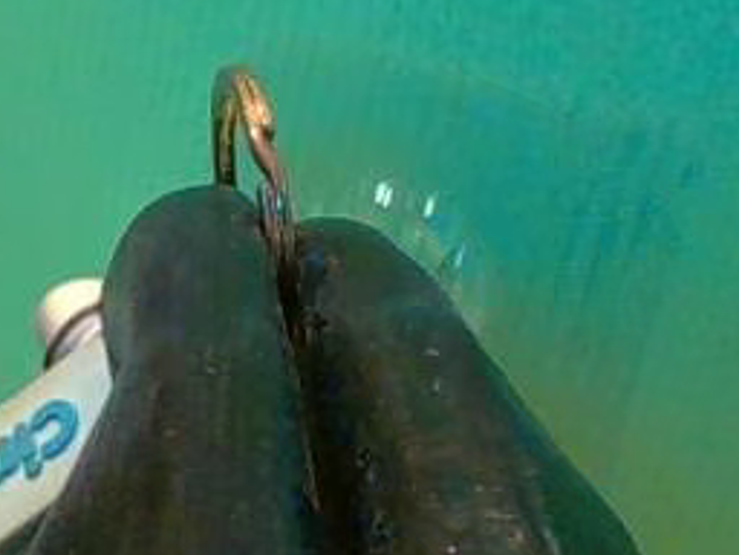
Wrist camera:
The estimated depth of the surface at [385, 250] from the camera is 3.9in.
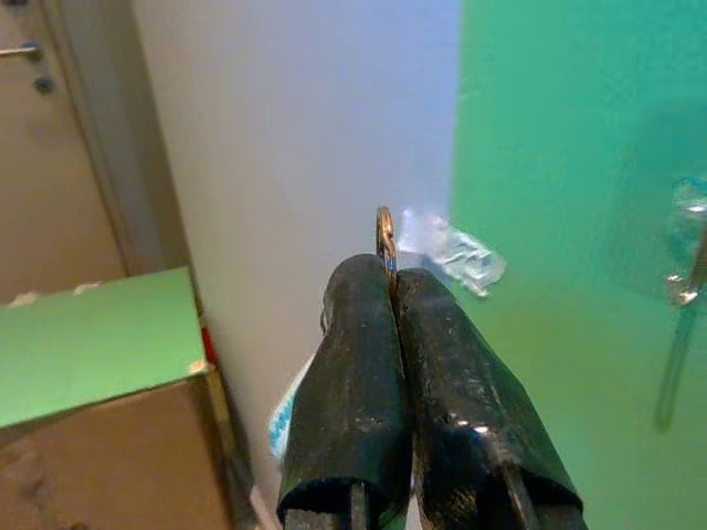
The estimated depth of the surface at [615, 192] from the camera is 5.0in.
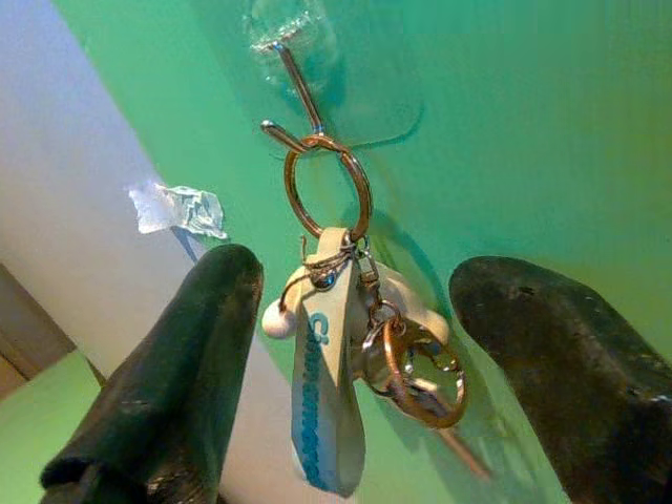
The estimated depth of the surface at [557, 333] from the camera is 2.8in.
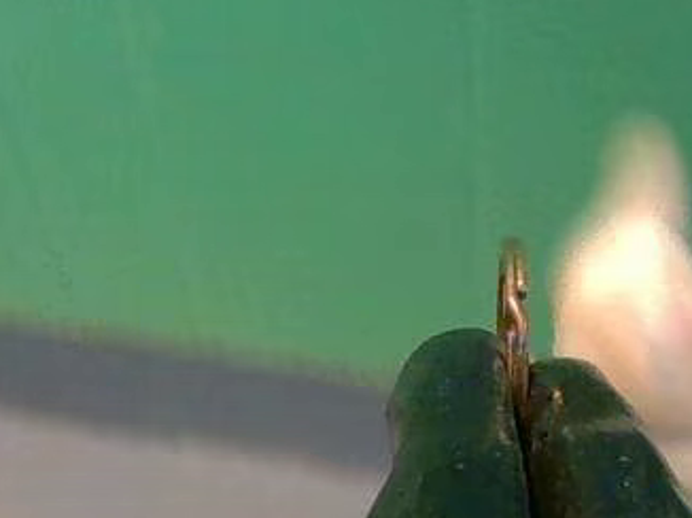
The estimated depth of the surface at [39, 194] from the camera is 10.4in.
